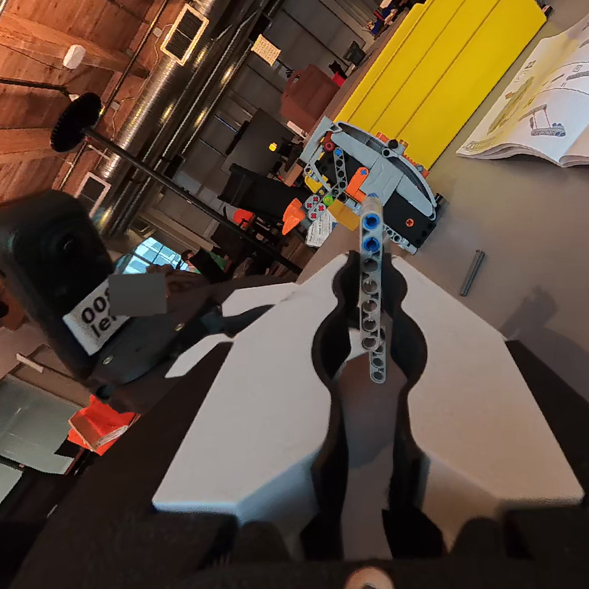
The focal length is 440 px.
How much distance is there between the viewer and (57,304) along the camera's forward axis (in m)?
0.23

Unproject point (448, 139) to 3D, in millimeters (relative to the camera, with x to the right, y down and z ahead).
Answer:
(166, -164, 435)

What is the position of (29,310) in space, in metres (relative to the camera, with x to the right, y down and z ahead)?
(-0.120, 0.007, 0.237)

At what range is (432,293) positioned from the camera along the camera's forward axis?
10.6cm

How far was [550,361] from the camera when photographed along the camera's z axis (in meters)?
0.16

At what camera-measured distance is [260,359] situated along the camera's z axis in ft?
0.30

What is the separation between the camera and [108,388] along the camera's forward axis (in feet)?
0.80

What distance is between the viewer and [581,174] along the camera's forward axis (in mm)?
207

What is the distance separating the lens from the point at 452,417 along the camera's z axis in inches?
2.87

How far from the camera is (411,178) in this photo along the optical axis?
34.2 centimetres

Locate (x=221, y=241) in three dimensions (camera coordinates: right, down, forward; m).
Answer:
(-0.650, -0.536, 4.617)

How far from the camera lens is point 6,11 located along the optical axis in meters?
4.28
